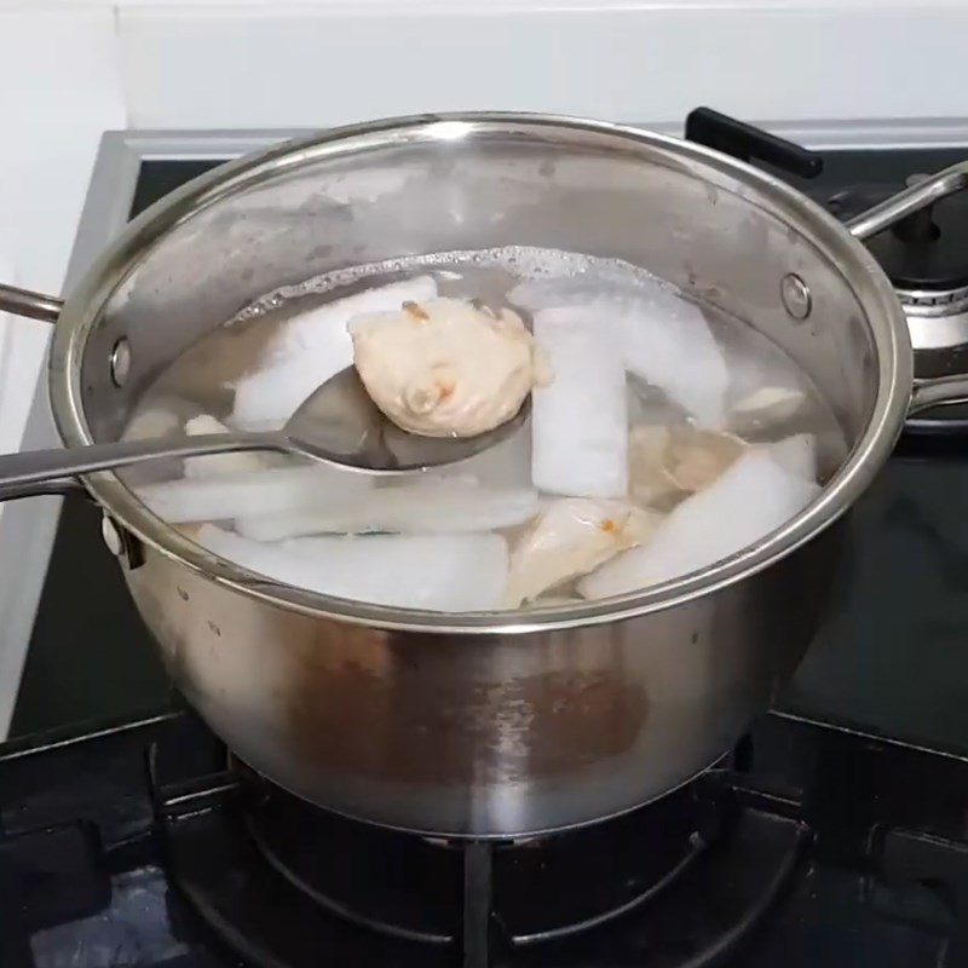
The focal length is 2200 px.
open gripper how much for the black pan handle at <750, 143> in millimetres?
Roughly 13 mm.

Give an estimate of the overall length of the sliced daikon radish at <380, 566>. Measure in millimetres.
Roughly 89 mm.

How much is the distance from the black pan handle at <750, 143> to the sliced daikon radish at <380, 566> in millimetres?
Roughly 250 mm.

Estimate how far from the lens the black pan handle at <750, 143> is. Measure in millimetres.
Roughly 787 mm.

